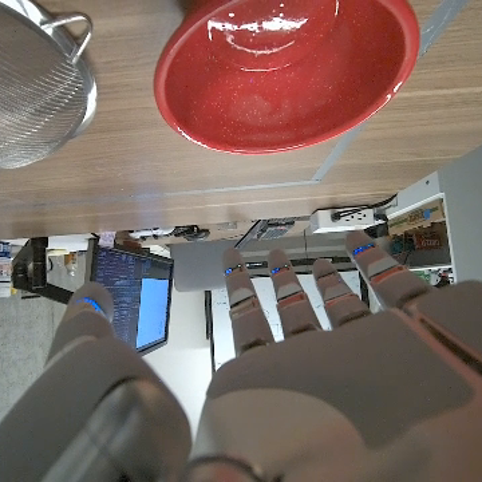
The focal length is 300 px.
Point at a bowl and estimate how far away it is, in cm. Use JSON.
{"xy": [287, 71], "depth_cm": 24.9}
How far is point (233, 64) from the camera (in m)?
0.242
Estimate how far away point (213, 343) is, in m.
2.401
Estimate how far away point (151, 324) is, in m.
1.240
